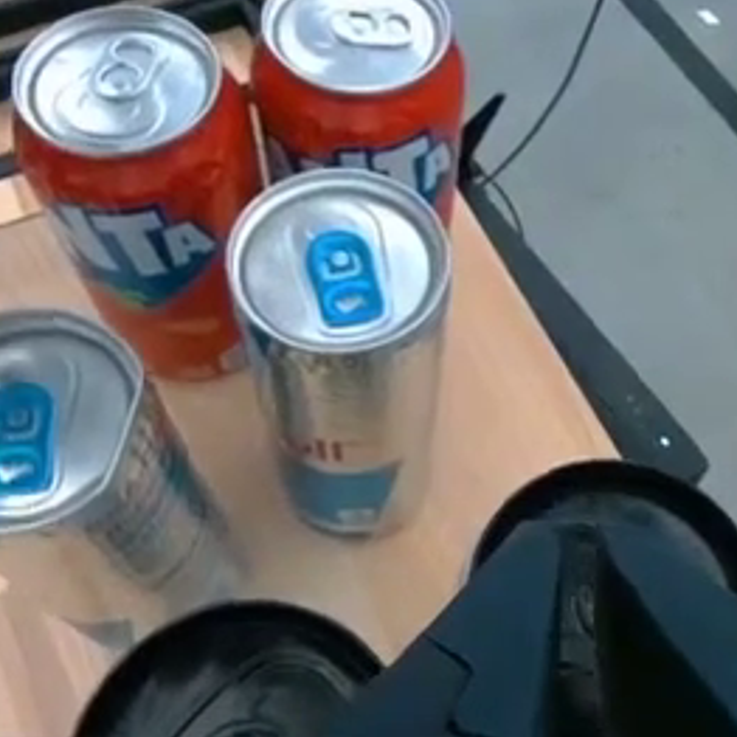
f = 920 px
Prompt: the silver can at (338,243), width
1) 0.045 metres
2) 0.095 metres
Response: 1

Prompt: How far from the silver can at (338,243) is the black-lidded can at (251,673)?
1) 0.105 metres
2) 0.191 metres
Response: 1

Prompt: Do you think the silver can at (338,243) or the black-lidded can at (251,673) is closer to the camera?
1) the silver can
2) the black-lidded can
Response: 2

